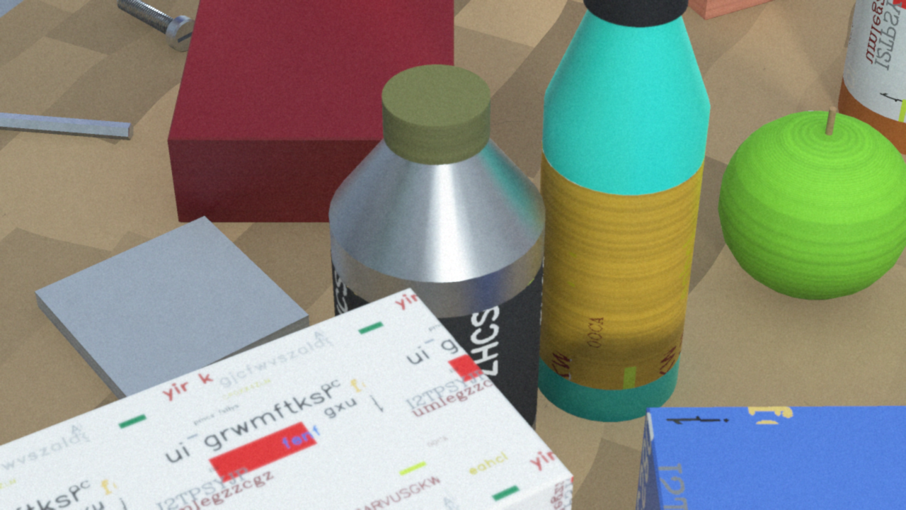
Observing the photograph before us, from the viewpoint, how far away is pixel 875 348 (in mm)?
569

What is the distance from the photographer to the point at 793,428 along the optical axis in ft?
1.485

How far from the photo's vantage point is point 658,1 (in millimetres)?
450

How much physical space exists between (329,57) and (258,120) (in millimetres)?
48

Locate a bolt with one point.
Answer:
[161,23]

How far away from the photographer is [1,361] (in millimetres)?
564

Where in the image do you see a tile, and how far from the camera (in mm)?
(168, 308), 574 mm

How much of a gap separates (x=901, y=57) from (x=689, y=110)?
19.1 centimetres

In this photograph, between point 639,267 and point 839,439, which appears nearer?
point 839,439

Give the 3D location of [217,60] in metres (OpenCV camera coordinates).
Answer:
(-0.091, -0.075, 0.635)

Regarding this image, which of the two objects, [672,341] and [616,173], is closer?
[616,173]

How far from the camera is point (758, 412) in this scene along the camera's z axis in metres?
0.458

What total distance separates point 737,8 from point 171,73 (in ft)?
0.827

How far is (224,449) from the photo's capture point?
317 mm

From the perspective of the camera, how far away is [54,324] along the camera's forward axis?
578 millimetres

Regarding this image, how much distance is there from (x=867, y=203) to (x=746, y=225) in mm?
41

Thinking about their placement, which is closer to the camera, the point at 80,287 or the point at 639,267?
the point at 639,267

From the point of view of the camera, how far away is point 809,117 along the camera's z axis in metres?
0.569

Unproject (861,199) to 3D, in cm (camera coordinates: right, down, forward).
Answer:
(13.6, -1.9, 54.7)
